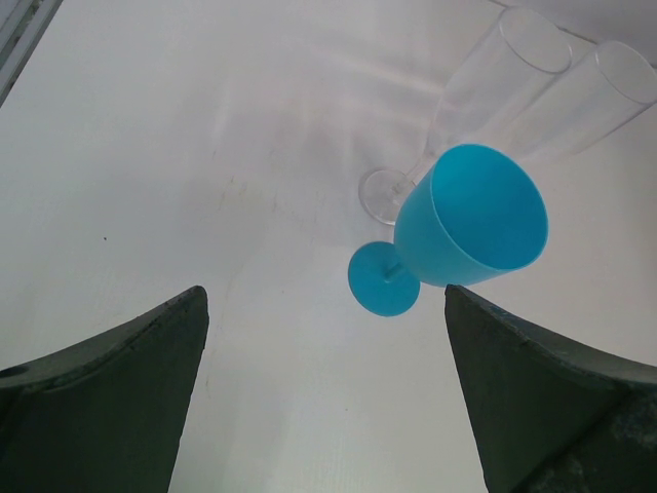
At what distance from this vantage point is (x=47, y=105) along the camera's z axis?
13.98 inches

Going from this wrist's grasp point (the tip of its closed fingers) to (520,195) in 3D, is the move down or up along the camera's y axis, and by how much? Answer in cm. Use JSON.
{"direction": "up", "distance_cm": 5.3}

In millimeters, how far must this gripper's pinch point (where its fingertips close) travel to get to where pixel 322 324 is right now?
212

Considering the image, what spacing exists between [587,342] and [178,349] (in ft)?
1.501

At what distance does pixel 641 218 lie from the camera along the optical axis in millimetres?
533

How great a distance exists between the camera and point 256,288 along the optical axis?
1.148 feet

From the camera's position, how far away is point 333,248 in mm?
385

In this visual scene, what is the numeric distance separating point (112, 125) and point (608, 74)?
39.5 centimetres

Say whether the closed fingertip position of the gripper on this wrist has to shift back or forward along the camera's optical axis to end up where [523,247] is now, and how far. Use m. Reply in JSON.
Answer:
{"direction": "forward", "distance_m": 0.102}

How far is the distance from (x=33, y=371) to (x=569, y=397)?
0.329ft

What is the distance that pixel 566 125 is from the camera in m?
0.282

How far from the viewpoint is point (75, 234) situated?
1.060 feet

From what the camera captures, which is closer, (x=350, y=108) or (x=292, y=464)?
(x=292, y=464)

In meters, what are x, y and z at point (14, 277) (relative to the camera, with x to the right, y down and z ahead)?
(-0.241, 0.023, 0.300)

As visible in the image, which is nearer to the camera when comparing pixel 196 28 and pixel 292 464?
pixel 292 464

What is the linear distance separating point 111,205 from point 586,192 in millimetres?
555

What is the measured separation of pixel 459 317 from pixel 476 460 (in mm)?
286

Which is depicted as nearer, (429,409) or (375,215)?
(429,409)

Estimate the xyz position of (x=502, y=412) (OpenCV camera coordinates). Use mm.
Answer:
(44, 42, 101)

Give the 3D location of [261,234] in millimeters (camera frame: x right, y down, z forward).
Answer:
(-65, -12, 369)

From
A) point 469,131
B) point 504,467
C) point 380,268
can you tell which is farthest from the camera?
point 380,268

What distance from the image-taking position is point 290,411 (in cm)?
32.2

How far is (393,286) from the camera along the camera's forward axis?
1.271 ft

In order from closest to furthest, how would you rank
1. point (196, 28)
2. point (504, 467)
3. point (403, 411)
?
point (504, 467) < point (403, 411) < point (196, 28)

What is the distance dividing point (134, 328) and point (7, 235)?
29.1cm

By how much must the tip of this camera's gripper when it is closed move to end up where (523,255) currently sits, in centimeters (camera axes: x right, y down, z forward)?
(12.0, -1.4, 9.6)

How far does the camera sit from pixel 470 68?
0.855ft
